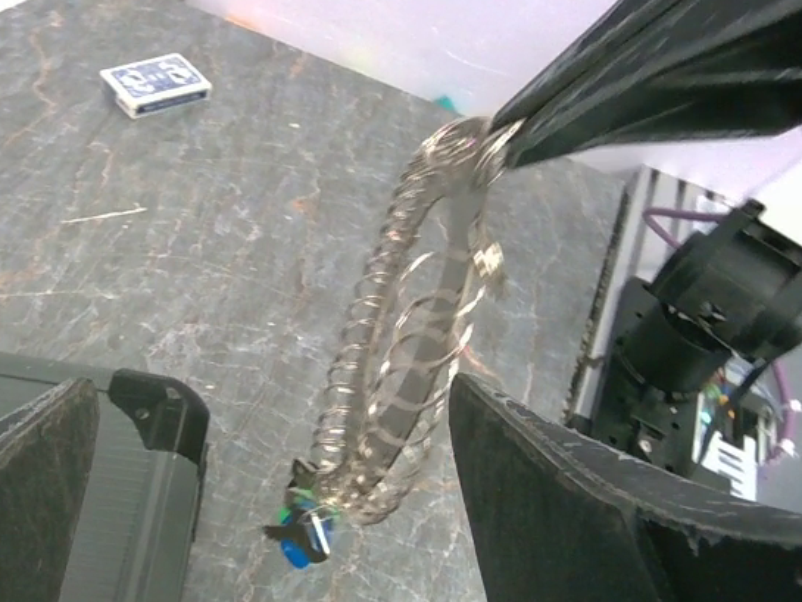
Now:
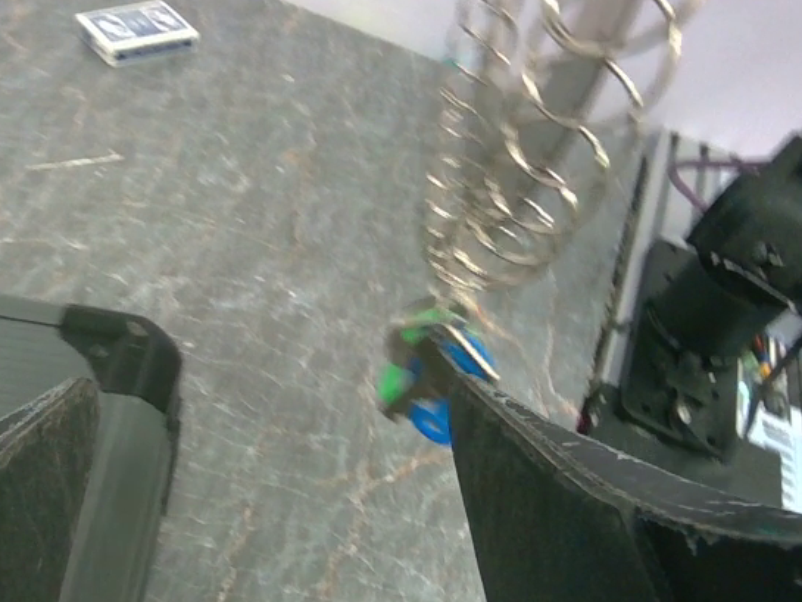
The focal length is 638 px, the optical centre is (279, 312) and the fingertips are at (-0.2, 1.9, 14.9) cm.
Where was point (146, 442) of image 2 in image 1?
[183, 488]
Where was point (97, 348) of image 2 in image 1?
[142, 411]
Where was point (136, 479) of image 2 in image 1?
[176, 521]
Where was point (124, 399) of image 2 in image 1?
[165, 455]
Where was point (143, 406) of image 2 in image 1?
[181, 460]
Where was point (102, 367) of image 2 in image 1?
[146, 428]
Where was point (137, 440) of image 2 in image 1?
[175, 488]
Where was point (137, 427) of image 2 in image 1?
[176, 478]
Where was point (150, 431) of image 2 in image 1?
[186, 480]
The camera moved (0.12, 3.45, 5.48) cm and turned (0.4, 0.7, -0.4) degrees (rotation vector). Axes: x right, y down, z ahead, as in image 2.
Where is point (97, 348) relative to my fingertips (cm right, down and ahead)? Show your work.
Same point in image 1: (142, 411)
Lens distortion: small
Corrected for the turn = (142, 411) rotated by (-0.4, -0.7, 0.4) degrees = (133, 415)
Disparity in y = 415 − 348 = 67 px
Pixels from centre = 415 − 312 = 103 px
Depth = (focal length × move down − pixels from centre × move ahead) / disparity = (638 × 3.45 − 103 × 5.48) / 67 = (2201.1 − 564.44) / 67 = 1636.66 / 67 = 24.4 cm
Right of the camera = (x − centre x) × depth / focal length = (97 − 279) × 24.4 / 638 = -7.0 cm
Down from the camera = (y − centre y) × depth / focal length = (348 − 312) × 24.4 / 638 = 1.4 cm
From the fingertips = (right, down, depth) − fingertips = (-7.0, 1.4, 24.4) − (-0.2, 1.9, 14.9) = (-6.8, -0.5, 9.5) cm
Would closing now pinch that exact spot? no
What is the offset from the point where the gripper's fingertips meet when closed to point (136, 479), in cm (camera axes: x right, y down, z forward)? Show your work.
Same point in image 1: (176, 521)
Lens distortion: small
Corrected for the turn = (176, 521) rotated by (-0.4, -0.7, 0.4) degrees = (166, 526)
Disparity in y = 526 − 479 = 47 px
Pixels from centre = 526 − 312 = 214 px
Depth = (focal length × move down − pixels from centre × move ahead) / disparity = (638 × 3.45 − 214 × 5.48) / 47 = (2201.1 − 1172.72) / 47 = 1028.38 / 47 = 21.9 cm
Right of the camera = (x − centre x) × depth / focal length = (136 − 279) × 21.9 / 638 = -4.9 cm
Down from the camera = (y − centre y) × depth / focal length = (479 − 312) × 21.9 / 638 = 5.7 cm
From the fingertips = (right, down, depth) − fingertips = (-4.9, 5.7, 21.9) − (-0.2, 1.9, 14.9) = (-4.7, 3.8, 7.0) cm
Would closing now pinch that exact spot? no
